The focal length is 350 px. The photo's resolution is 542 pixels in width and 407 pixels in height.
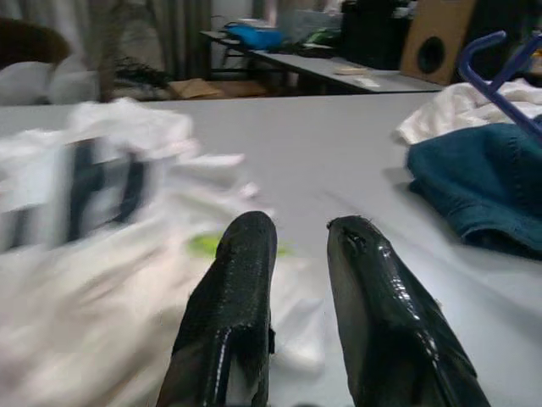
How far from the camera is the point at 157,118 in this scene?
463 mm

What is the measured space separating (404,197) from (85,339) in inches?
13.34

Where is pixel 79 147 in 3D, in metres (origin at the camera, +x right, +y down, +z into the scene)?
(-0.128, -0.039, 0.226)

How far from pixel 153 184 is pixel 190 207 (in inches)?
1.87

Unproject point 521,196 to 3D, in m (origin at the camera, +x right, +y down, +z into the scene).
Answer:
(0.247, -0.010, 0.334)

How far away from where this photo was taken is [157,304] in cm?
16.0

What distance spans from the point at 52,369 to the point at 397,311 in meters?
0.151

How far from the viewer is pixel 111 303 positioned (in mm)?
161

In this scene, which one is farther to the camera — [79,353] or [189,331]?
[79,353]

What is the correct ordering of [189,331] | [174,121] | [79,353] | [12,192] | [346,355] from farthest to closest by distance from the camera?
1. [174,121]
2. [12,192]
3. [79,353]
4. [346,355]
5. [189,331]

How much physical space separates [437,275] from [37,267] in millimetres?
271

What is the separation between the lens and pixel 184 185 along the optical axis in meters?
0.270

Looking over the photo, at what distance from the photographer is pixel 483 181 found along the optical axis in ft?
1.175

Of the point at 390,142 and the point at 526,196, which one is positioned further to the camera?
the point at 390,142

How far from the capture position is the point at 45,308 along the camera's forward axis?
0.513 feet

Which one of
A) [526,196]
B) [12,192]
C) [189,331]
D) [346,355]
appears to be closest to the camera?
[189,331]

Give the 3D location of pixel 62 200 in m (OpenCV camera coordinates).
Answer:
(-0.118, -0.003, 0.190)

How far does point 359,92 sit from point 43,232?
2.883ft

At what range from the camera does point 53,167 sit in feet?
0.679

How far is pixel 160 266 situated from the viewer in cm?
17.6

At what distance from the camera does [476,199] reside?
1.091 feet

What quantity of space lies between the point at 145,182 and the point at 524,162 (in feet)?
1.151

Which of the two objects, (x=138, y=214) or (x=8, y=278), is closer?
(x=8, y=278)
